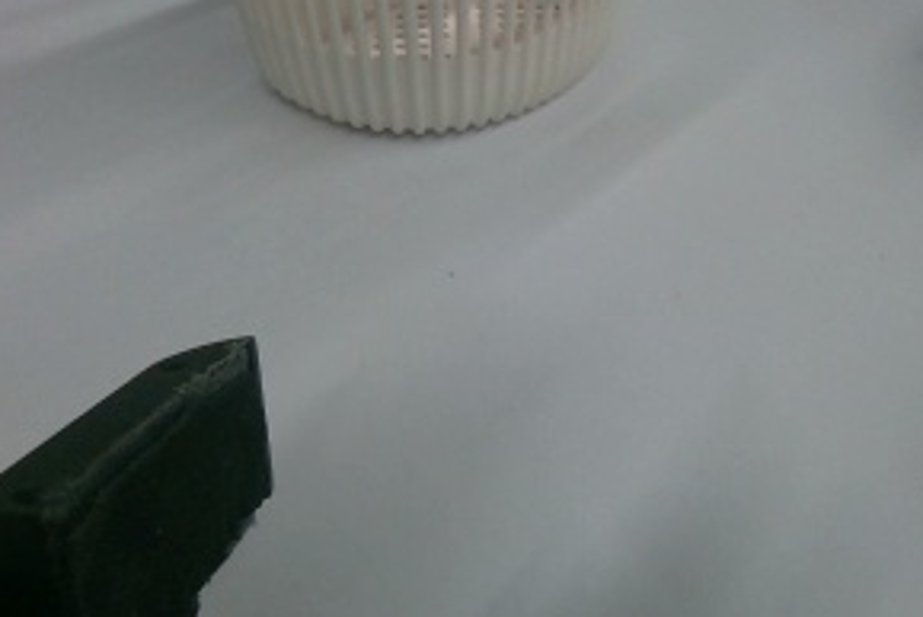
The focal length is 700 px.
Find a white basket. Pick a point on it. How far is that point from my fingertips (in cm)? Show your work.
Where the fingertips would meet: at (602, 362), depth ~ 11.4 cm
White basket: at (423, 33), depth ~ 21.1 cm
Ahead = object depth - fingertip depth = 21.1 - 11.4 = 9.7 cm
Right of the fingertips ~ -4.6 cm
Down from the fingertips ~ -9.4 cm
Straight-line distance = sqrt(ahead**2 + right**2 + down**2) = sqrt(9.7**2 + (-4.6)**2 + (-9.4)**2) = 14.3 cm
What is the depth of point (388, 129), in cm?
23.8
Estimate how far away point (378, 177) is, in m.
0.229
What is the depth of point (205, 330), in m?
0.185
